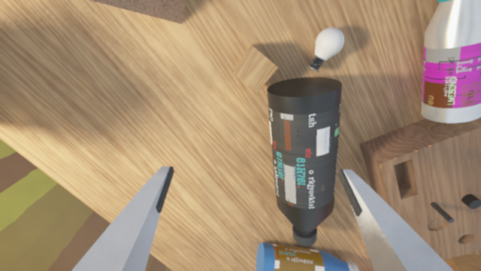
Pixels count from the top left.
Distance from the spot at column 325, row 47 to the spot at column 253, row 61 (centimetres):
6.4
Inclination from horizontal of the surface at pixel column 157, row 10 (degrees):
56
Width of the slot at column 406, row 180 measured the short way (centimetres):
1.8
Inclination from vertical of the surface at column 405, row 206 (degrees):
90
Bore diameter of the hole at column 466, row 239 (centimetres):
1.8
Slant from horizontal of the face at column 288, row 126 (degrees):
36
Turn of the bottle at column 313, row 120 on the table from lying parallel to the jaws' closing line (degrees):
81
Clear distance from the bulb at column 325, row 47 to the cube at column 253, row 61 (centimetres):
3.1
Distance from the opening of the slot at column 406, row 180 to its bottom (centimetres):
2.3
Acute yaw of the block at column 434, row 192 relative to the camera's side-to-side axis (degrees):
64
